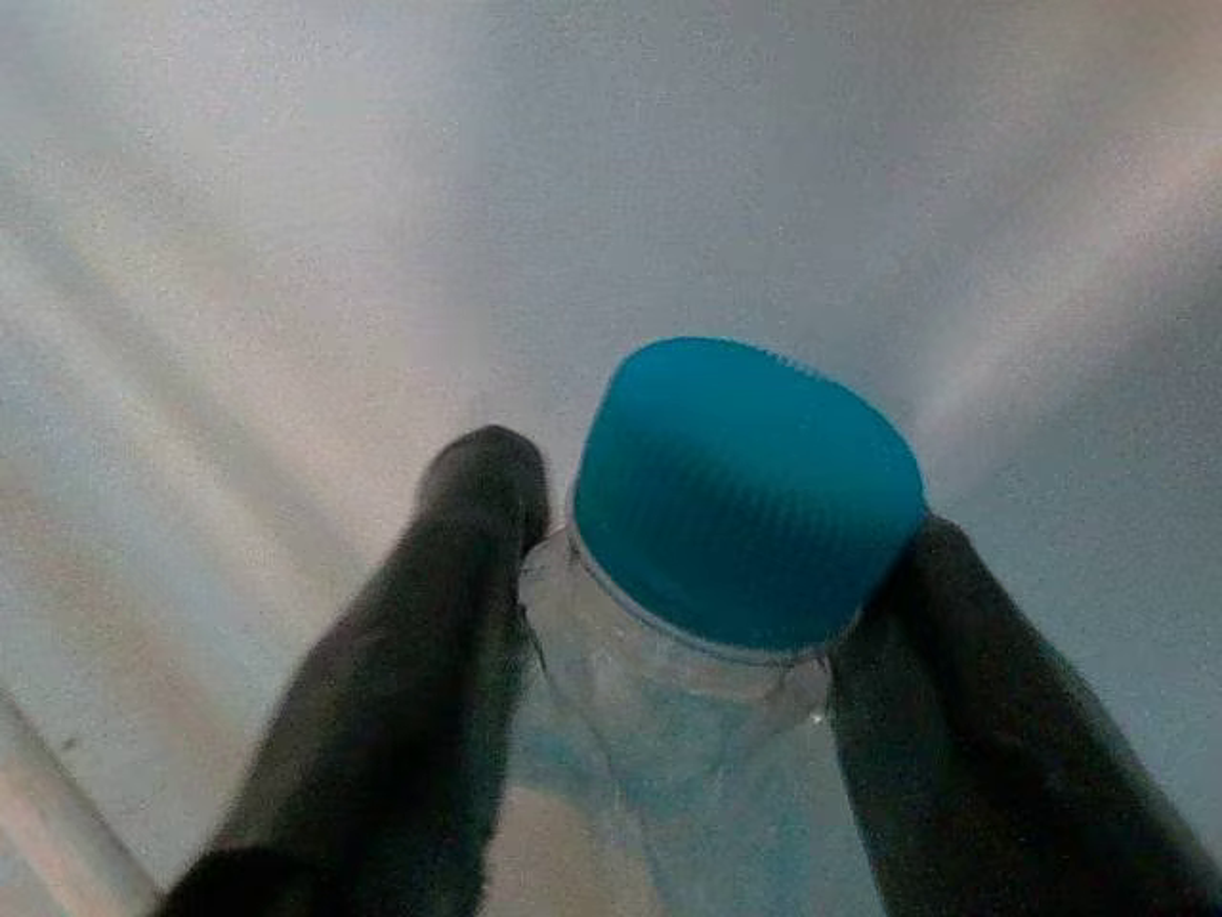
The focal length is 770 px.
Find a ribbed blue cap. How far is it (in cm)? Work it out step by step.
Pixel: (749, 497)
Edges: (593, 424), (885, 570)
Size in pixels = √((885 - 593)² + (570 - 424)²) = 326 px
True size ≈ 3.0 cm
Distance from the camera = focal length × true size / size in pixels = 770 × 3.0 / 326 = 7.1 cm
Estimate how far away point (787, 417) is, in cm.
7.3
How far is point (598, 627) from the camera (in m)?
0.07
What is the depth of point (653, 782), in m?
0.09
